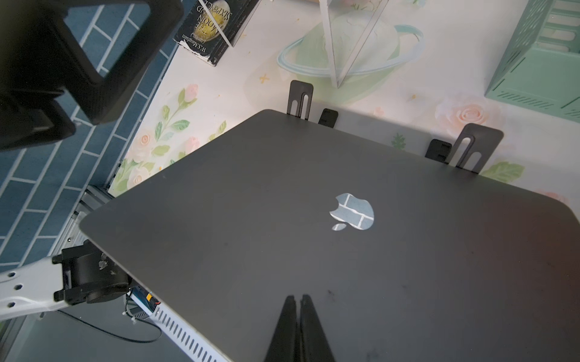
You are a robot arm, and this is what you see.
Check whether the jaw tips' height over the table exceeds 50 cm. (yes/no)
No
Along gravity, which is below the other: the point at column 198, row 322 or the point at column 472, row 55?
point at column 472, row 55
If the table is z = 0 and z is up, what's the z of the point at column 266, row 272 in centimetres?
24.8
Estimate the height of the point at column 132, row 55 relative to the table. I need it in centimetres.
29.4
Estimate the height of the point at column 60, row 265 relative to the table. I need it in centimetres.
16.2
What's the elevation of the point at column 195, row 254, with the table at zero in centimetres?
25.5
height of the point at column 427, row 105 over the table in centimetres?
0.0
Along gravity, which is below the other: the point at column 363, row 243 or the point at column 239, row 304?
point at column 363, row 243
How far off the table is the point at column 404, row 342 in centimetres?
24.3
